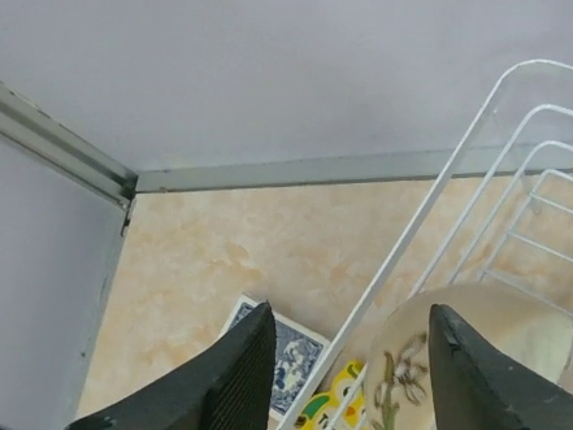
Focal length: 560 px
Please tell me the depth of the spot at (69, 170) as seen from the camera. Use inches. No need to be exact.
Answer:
22 inches.
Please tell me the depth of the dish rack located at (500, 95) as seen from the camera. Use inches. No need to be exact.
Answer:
13 inches.
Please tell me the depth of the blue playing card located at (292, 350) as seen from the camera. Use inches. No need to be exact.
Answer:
16 inches.
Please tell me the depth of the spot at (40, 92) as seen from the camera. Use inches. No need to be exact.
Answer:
19 inches.
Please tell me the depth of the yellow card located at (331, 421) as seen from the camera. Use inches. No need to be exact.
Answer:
14 inches.
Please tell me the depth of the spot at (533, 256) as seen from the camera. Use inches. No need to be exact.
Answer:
14 inches.
